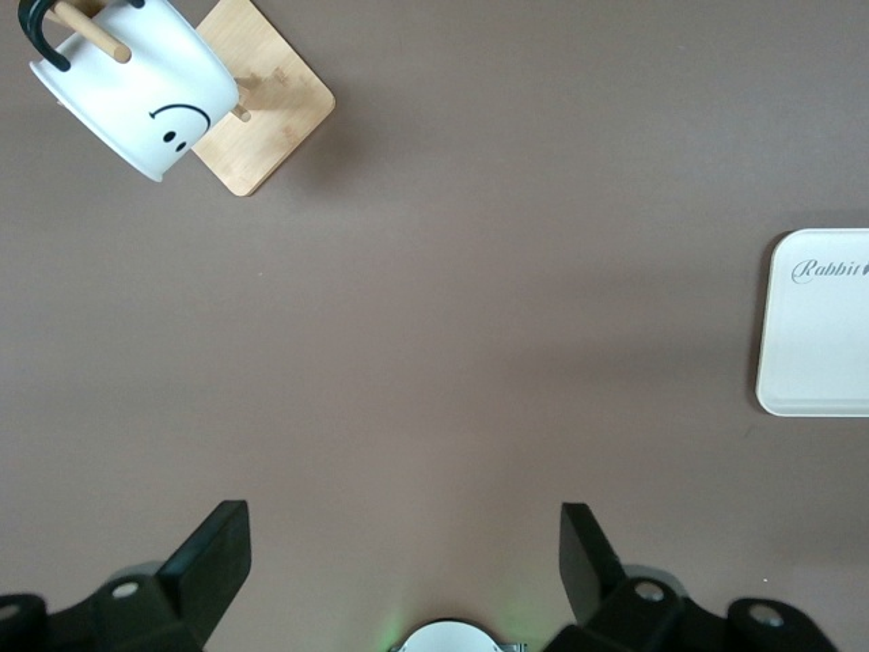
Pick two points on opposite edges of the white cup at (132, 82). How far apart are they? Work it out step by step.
Real span ~ 8.9 cm
Edge pixels: (88, 127), (189, 26)
Apparent span = sqrt((189 - 88)**2 + (127 - 26)**2) = 143 px
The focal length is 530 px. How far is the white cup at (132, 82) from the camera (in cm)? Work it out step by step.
Distance = focal length * real span / apparent span = 530 * 8.9 / 143 = 33.0 cm
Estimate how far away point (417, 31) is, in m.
0.571
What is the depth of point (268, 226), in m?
0.623
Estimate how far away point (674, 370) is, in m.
0.631
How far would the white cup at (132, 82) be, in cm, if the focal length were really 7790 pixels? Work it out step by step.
Distance = focal length * real span / apparent span = 7790 * 8.9 / 143 = 484.8 cm
